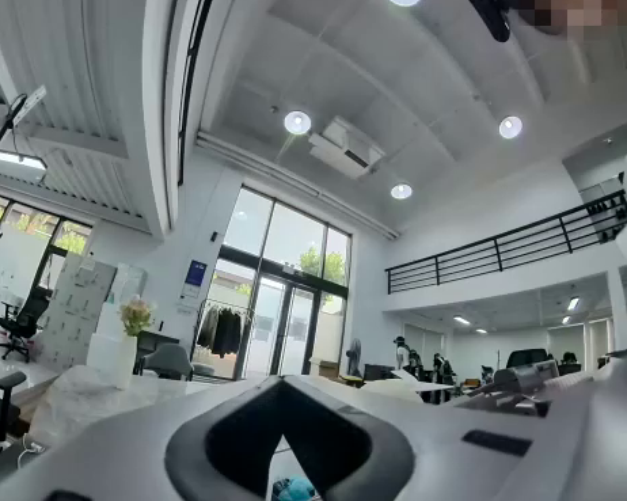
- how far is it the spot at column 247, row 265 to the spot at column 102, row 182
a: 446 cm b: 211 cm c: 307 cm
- c
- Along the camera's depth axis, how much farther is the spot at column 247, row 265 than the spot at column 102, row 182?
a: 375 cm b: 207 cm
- b
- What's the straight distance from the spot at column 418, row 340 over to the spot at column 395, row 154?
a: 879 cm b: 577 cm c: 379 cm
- b
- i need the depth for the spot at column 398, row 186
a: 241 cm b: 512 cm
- b
